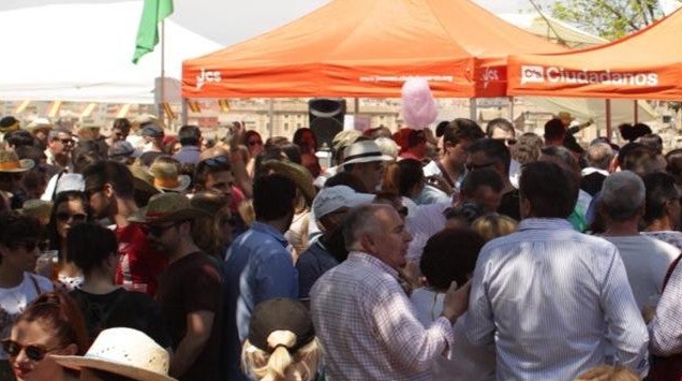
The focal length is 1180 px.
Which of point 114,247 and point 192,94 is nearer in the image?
point 114,247

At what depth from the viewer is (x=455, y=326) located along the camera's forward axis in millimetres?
4722

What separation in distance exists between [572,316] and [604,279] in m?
0.19

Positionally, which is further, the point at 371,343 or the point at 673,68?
the point at 673,68

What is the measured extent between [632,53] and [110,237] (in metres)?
5.87

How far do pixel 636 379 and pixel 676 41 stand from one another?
6697 mm

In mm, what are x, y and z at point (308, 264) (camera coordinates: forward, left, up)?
(5432, 149, -339)

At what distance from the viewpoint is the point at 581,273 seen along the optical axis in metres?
4.46

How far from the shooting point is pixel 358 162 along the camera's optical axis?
22.9 ft

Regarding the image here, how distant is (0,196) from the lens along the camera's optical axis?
5.81 meters

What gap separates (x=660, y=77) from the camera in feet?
30.5

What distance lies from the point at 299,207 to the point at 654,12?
56.3ft

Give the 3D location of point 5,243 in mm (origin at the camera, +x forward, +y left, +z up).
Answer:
(5189, 1458, -227)

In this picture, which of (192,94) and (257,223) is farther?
(192,94)

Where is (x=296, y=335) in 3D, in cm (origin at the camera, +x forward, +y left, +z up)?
(359, 13, -44)

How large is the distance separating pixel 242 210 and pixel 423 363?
339cm

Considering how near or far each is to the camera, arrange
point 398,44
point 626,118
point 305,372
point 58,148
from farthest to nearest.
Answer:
point 626,118 → point 58,148 → point 398,44 → point 305,372

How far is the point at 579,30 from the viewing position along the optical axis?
2040 cm

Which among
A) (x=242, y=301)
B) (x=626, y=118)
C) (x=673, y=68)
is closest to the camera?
(x=242, y=301)

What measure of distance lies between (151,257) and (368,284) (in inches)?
82.7

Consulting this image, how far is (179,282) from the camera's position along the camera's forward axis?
519cm

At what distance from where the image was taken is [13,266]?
5.26m

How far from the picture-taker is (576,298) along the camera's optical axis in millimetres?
4460
